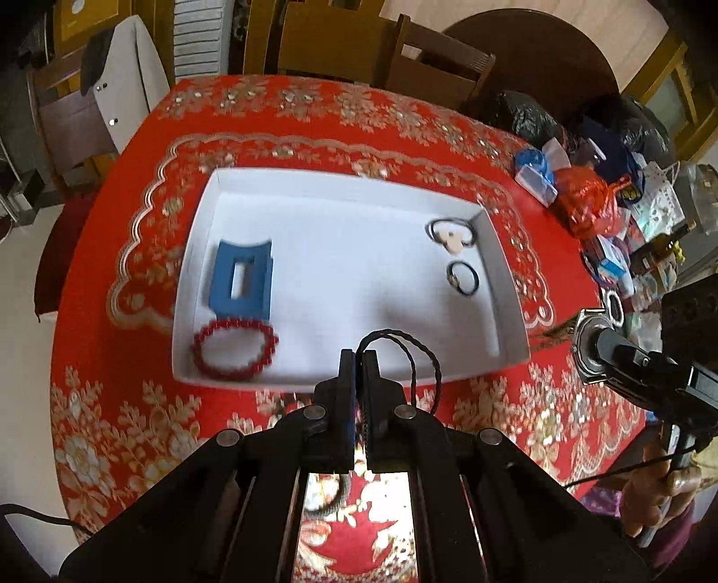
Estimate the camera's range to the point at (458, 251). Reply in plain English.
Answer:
Looks like 0.316 metres.
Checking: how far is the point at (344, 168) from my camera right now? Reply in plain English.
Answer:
The depth is 0.333 metres.
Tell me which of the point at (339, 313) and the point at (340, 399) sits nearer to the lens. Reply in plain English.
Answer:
The point at (340, 399) is nearer.
